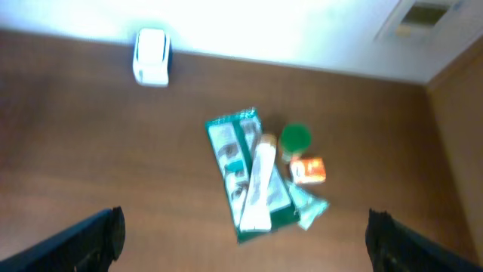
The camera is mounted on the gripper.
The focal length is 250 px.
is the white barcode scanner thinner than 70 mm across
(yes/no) No.
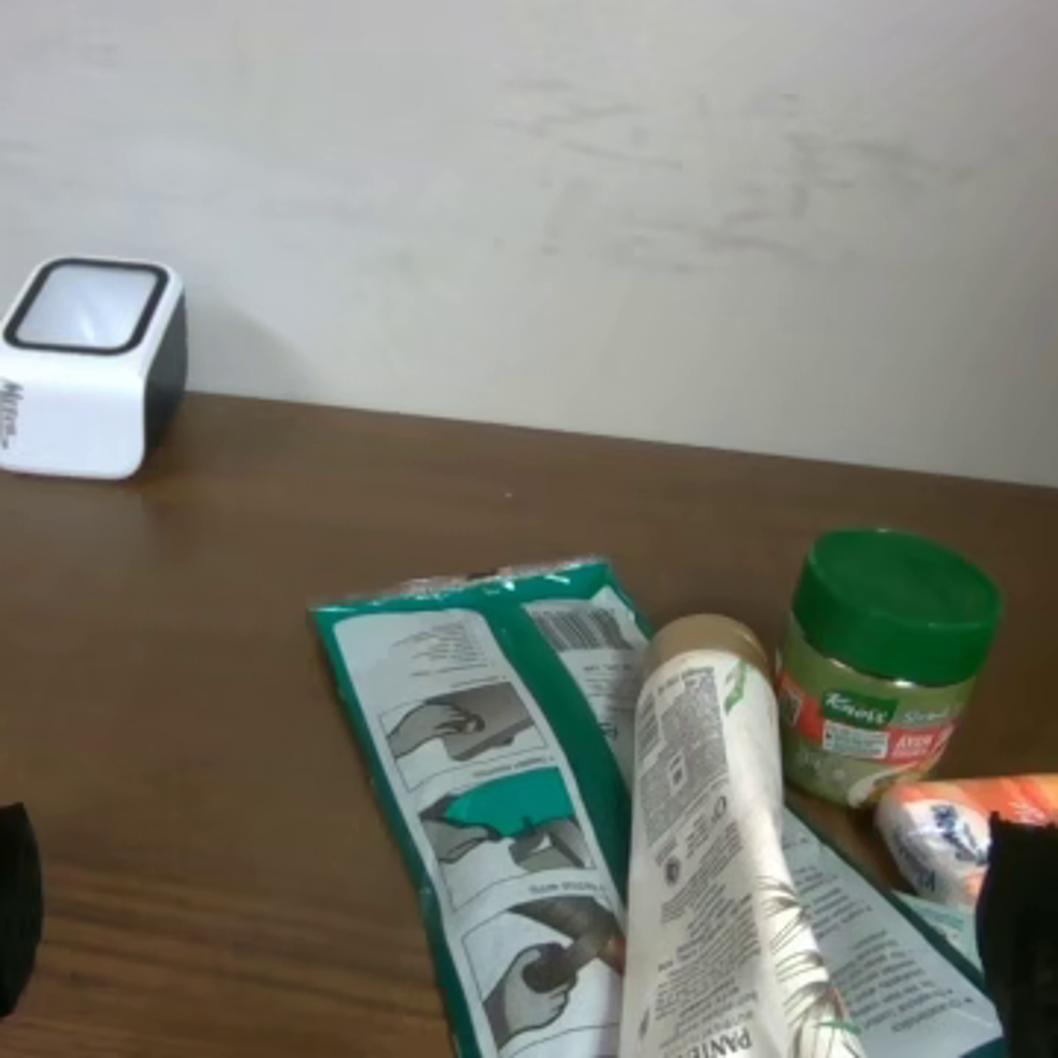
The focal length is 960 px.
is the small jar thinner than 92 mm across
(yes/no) Yes.
